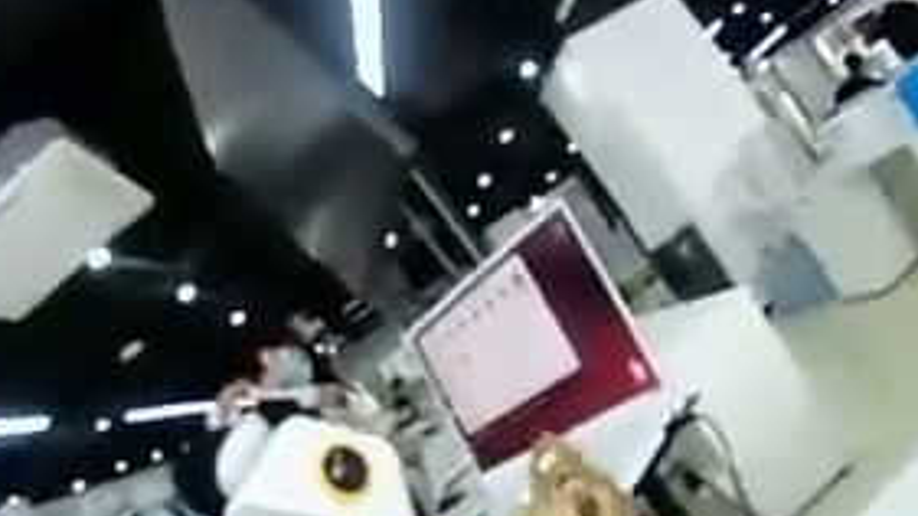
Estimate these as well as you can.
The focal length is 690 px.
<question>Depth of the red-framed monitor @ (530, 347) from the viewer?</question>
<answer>Close to 32.7 inches.</answer>
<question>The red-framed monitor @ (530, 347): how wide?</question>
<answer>Around 8.9 inches across.</answer>
